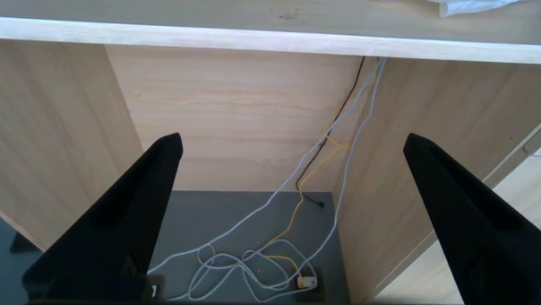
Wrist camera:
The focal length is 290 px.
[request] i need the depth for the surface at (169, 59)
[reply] around 82.8 centimetres
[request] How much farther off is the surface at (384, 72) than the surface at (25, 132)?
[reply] around 26.1 centimetres
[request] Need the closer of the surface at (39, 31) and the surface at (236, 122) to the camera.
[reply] the surface at (39, 31)
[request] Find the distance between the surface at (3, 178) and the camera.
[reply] around 50.1 centimetres
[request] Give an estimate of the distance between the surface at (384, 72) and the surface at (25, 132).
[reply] around 81.1 centimetres
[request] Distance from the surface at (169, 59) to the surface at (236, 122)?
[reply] around 28.3 centimetres
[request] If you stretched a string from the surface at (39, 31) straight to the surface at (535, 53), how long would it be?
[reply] around 41.7 centimetres
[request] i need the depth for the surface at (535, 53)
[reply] around 26.2 centimetres
